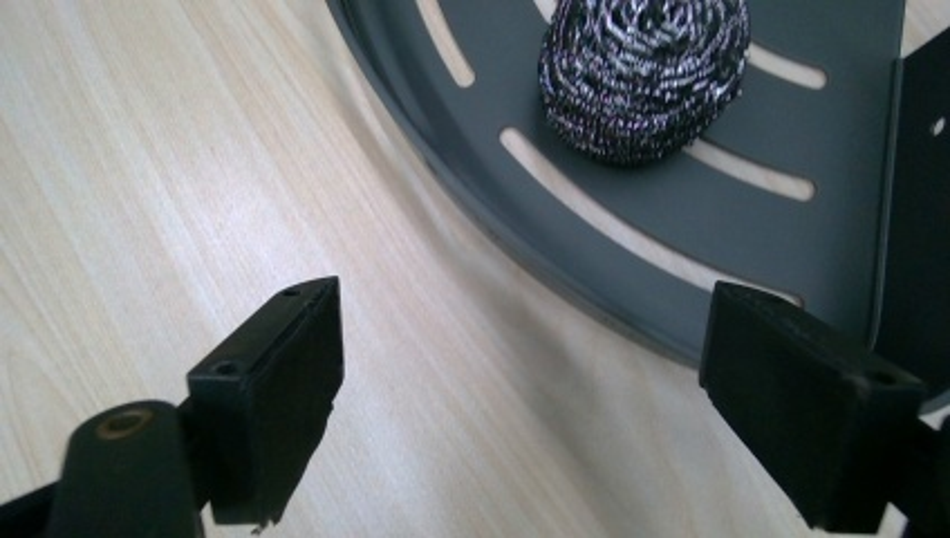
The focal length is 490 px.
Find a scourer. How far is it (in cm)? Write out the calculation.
Location: (644, 75)
Edge pixels: (541, 82), (740, 82)
Size in pixels = 740 - 541 = 199 px
Real size ≈ 5.7 cm
Depth = focal length × real size / size in pixels = 490 × 5.7 / 199 = 14.0 cm
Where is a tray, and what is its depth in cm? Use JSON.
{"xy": [720, 225], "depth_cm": 16.5}
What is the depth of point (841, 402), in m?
0.065
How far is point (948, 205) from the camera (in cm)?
13.8
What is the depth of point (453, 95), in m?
0.176
